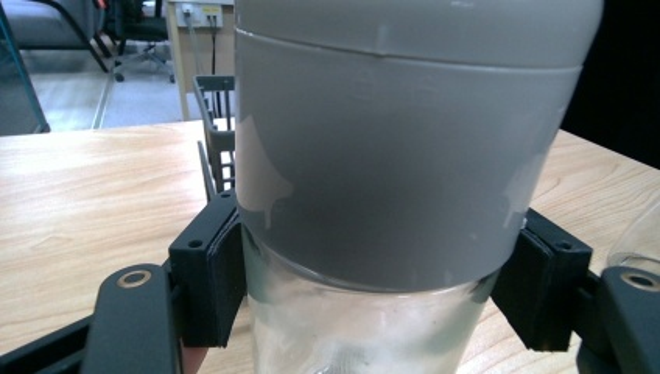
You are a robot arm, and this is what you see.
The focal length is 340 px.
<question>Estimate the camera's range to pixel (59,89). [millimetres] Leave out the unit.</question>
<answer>2214</answer>
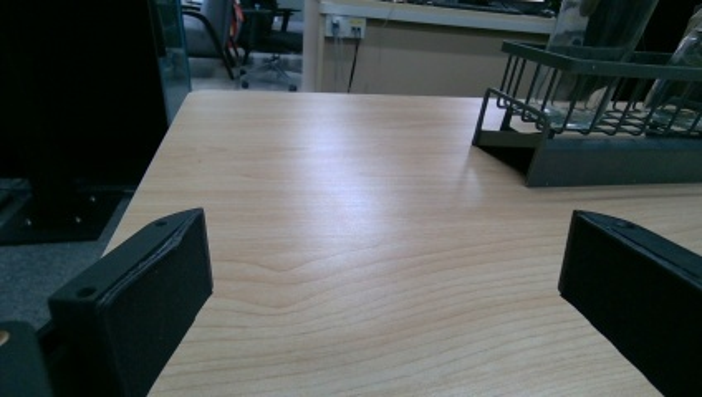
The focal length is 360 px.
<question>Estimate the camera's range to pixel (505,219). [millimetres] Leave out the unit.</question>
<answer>256</answer>
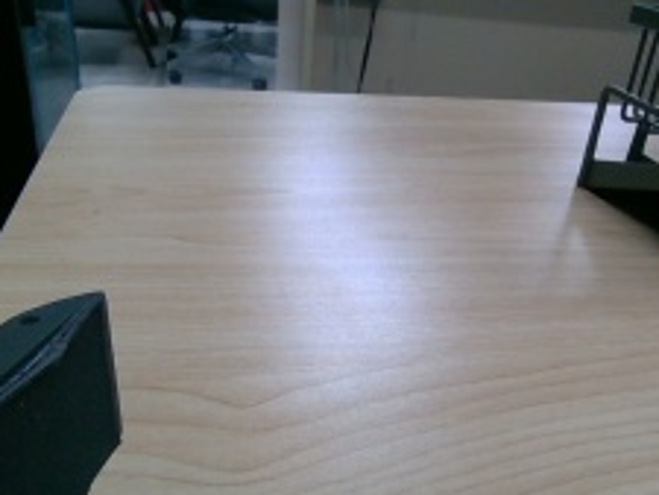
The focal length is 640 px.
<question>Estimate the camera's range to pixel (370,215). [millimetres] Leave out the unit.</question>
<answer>318</answer>
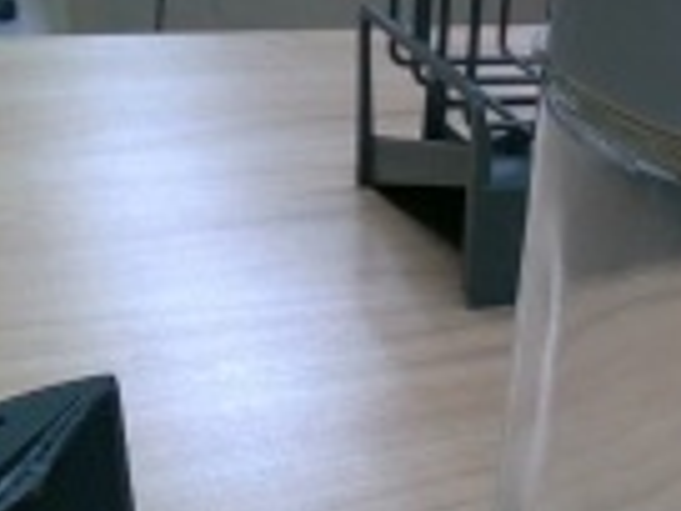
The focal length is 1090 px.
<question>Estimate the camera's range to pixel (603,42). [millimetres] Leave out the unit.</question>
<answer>107</answer>
